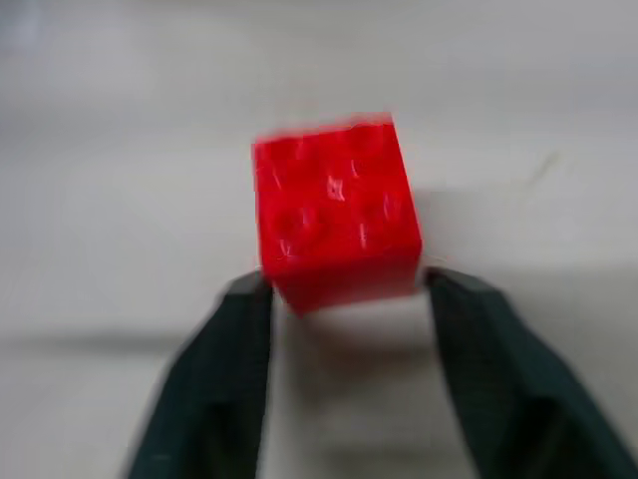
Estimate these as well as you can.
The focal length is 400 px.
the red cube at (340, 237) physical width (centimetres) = 3.3
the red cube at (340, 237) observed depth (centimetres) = 8.2
